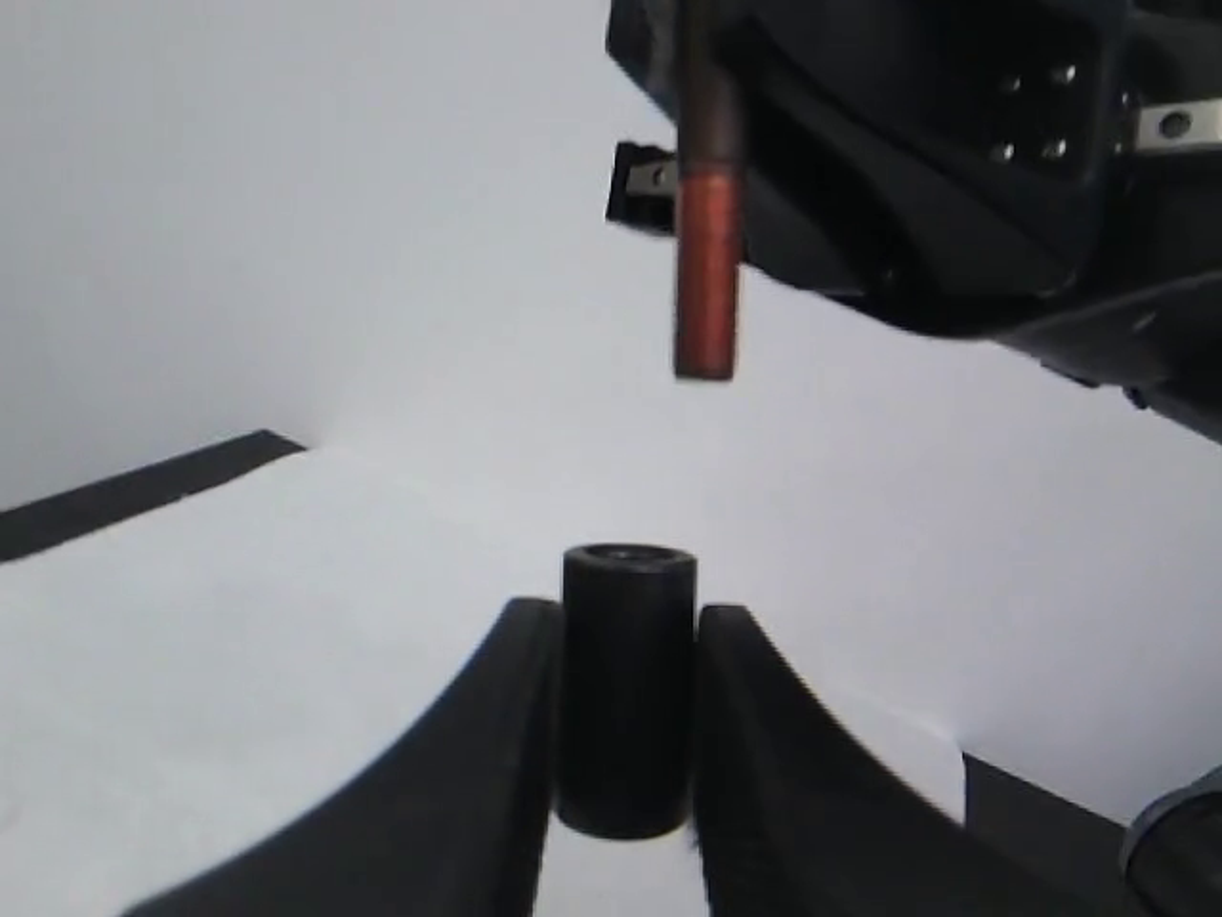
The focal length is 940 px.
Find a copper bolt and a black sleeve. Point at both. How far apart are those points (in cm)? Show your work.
Copper bolt: at (705, 232), depth ≈ 11.8 cm
Black sleeve: at (623, 698), depth ≈ 11.0 cm
Gap in the image plane ≈ 5.7 cm
Depth gap = 11.8 - 11.0 = 0.8 cm
Total distance = √(gap in the image plane² + depth gap²) = √(5.7² + 0.8²) = 5.8 cm
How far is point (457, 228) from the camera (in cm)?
75.5
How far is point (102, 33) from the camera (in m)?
0.812
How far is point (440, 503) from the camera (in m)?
0.816
